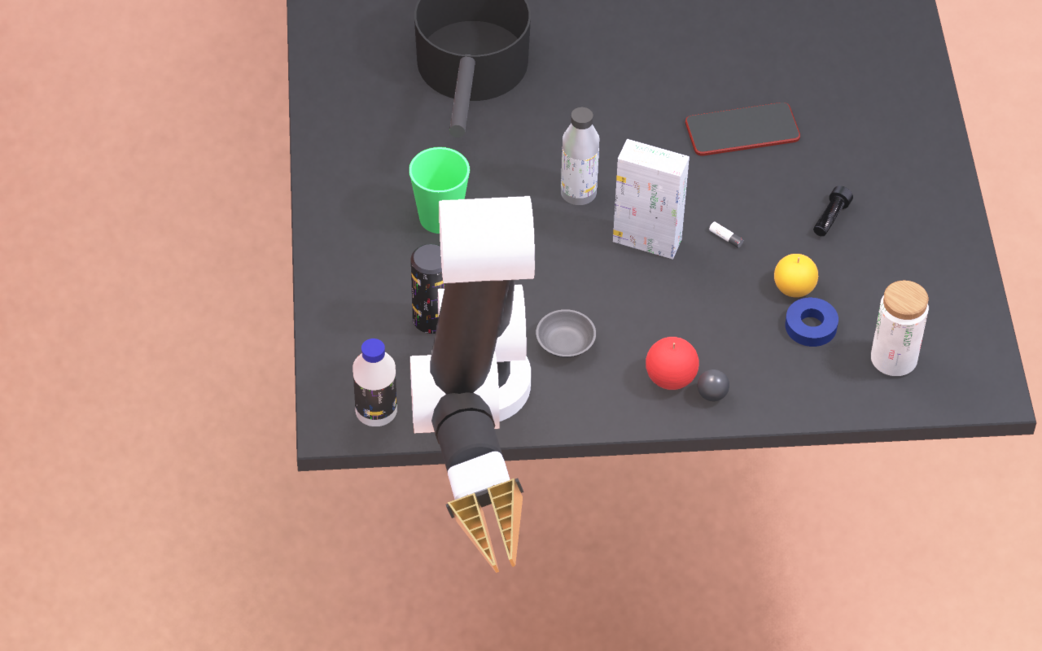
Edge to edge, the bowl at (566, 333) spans 0.08 m.
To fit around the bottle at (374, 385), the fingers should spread 0.05 m.
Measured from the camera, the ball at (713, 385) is 3.49 m away.
